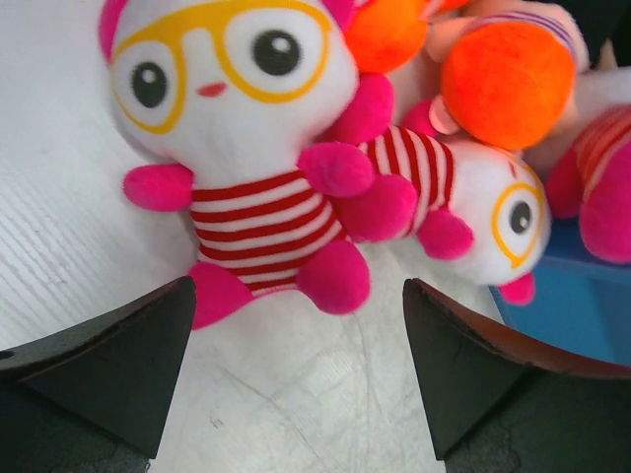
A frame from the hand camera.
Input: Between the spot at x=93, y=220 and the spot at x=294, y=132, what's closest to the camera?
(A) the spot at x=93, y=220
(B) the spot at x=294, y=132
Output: B
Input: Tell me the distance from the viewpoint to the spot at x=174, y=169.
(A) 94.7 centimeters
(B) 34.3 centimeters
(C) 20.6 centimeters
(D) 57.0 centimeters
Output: C
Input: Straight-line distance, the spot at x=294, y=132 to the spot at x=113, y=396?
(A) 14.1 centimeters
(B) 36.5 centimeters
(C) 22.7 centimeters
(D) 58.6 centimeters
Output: A
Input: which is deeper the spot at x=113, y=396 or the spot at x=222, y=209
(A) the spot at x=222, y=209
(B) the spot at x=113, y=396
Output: A
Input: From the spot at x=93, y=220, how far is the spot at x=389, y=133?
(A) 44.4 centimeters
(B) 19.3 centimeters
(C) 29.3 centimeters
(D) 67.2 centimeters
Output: B
